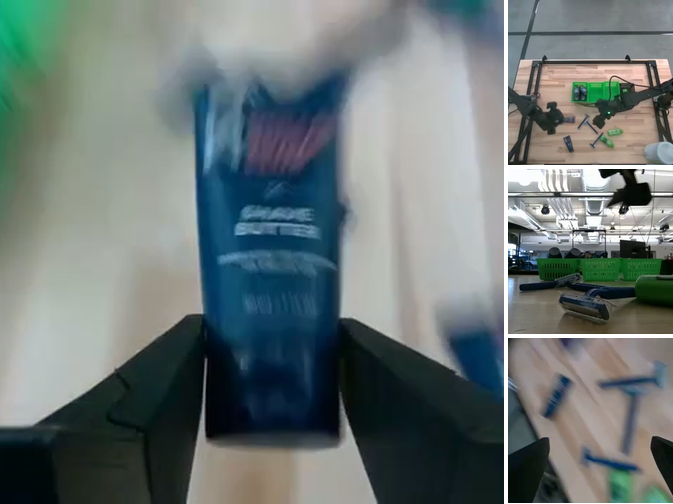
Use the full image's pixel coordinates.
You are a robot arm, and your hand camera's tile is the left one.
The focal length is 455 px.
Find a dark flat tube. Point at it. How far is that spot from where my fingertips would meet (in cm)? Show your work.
Where the fingertips would meet: at (272, 335), depth ≈ 11.0 cm
Dark flat tube: at (270, 266), depth ≈ 9.2 cm
Ahead = object depth - fingertip depth = 9.2 - 11.0 = -1.8 cm
Right of the fingertips ≈ -0.2 cm
Down from the fingertips ≈ -1.7 cm
Total distance = √(ahead² + right² + down²) = √((-1.8)² + (-0.2)² + (-1.7)²) = 2.5 cm
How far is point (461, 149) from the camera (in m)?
0.240
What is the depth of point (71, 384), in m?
0.204
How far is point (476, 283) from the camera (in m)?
0.217
